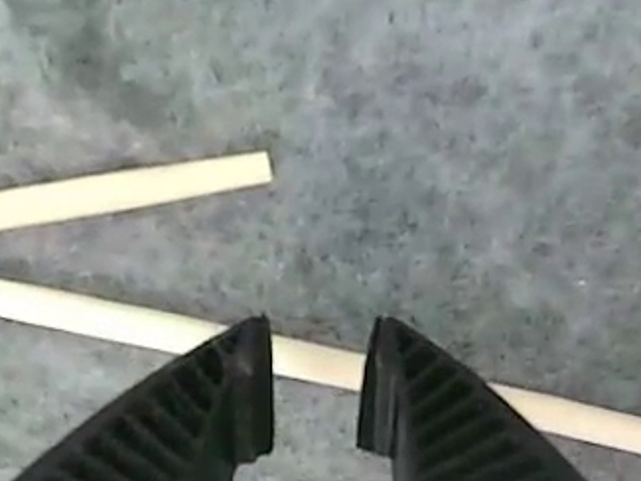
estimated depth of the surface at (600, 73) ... 13.0 cm.
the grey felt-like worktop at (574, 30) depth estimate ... 12.8 cm.
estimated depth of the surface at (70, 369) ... 14.3 cm.
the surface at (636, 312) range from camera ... 14.2 cm.
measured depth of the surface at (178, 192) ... 12.9 cm.
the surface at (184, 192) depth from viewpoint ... 12.9 cm.
